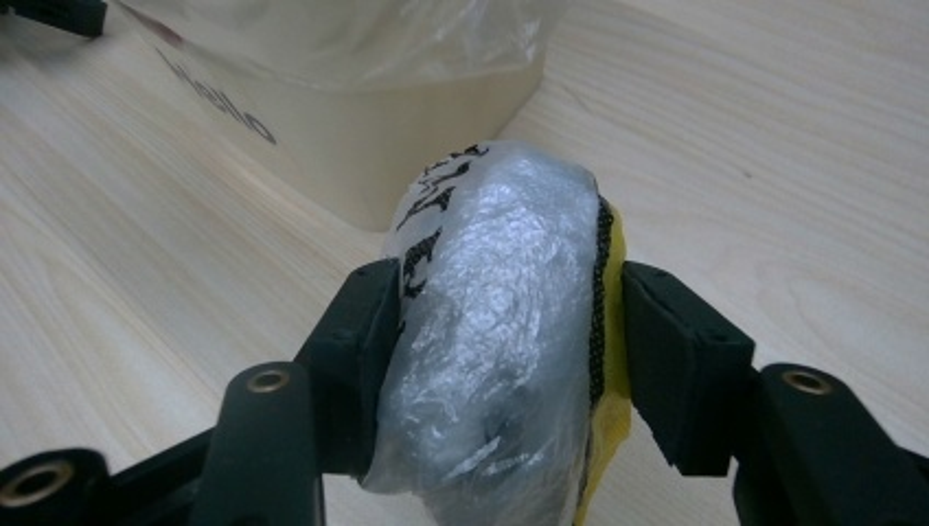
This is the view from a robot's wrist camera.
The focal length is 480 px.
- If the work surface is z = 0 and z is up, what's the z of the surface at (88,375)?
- 0 millimetres
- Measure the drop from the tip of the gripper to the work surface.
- 83 millimetres
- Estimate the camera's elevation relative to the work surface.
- 187 millimetres
